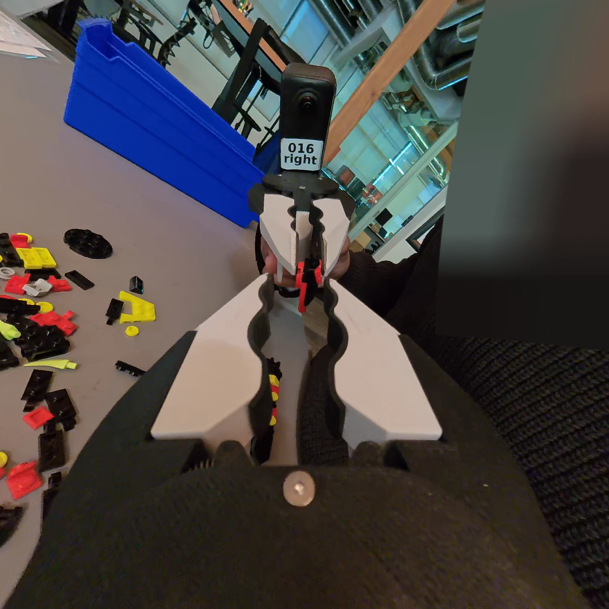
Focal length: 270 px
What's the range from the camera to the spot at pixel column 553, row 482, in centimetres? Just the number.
12.6

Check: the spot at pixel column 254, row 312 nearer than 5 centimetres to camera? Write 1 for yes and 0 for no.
0

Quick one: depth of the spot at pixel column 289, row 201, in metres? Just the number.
0.220

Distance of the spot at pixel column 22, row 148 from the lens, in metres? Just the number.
0.246

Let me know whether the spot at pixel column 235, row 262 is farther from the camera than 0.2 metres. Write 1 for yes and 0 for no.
1

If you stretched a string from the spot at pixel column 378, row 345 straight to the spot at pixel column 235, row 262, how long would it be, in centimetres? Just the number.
32.9

